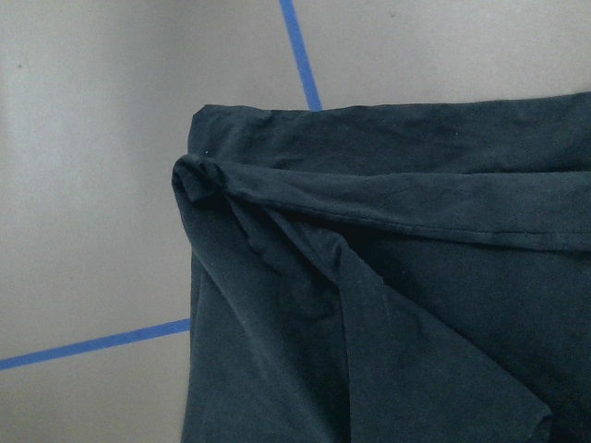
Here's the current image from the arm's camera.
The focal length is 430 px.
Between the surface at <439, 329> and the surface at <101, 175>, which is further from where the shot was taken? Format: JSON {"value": "surface at <101, 175>"}
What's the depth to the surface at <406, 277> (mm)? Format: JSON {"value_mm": 288}
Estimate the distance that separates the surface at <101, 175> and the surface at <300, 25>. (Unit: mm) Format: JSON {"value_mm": 218}
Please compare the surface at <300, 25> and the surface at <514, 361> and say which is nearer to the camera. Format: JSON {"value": "surface at <514, 361>"}
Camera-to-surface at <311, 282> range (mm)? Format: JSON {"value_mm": 300}
